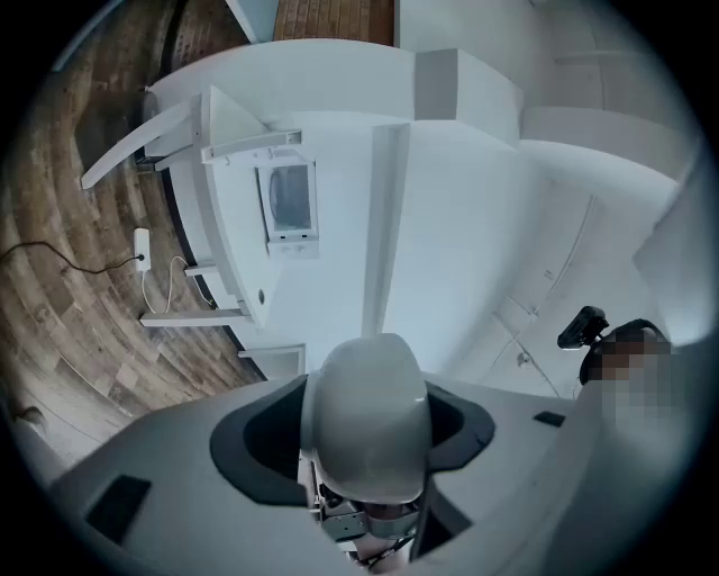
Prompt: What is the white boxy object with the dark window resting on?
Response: It is resting on a white table.

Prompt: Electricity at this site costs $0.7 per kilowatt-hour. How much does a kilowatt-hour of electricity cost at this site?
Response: It costs $0.7 per kilowatt-hour.

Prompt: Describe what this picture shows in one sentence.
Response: A sideways fisheye view shows a room with white walls, a wood-plank floor and a white table holding a white appliance with a dark window, with pale robot parts in the foreground.

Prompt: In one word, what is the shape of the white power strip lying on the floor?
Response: Rectangular

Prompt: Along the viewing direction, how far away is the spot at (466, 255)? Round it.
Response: 116cm

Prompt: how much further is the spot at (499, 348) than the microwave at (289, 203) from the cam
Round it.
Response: 101cm

